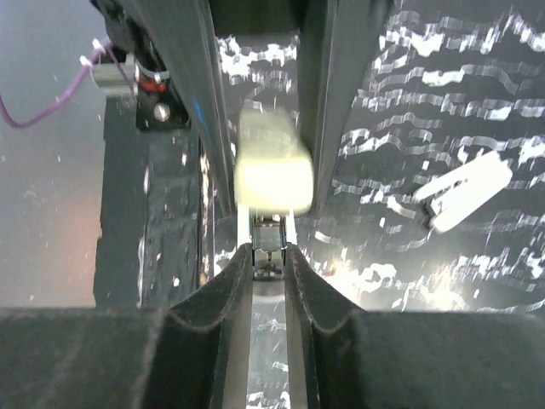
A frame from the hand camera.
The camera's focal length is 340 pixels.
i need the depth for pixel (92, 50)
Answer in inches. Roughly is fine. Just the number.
18

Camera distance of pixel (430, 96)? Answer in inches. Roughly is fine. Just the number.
17

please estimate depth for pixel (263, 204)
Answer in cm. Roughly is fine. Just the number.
11

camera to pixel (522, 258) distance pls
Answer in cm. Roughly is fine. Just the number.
37

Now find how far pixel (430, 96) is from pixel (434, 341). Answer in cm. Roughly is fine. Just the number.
46

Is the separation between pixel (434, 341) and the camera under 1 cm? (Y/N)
N

